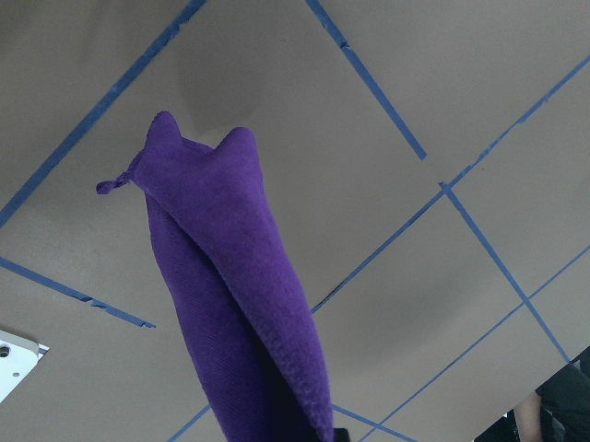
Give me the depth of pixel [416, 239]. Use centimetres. It's roughly 63.8 centimeters from the lens.
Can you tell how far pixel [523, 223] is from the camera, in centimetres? It's about 71.3 centimeters away.
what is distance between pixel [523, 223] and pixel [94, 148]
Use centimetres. Best guess: 65.1 centimeters.
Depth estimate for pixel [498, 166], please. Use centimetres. The camera is 61.8 centimeters from pixel [498, 166].
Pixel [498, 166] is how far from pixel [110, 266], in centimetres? Looks like 53.4 centimeters.
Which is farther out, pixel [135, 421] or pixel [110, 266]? Pixel [135, 421].
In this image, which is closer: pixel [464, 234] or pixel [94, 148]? Pixel [94, 148] is the nearer one.
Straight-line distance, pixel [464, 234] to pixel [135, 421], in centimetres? Somewhere around 56.6 centimeters.
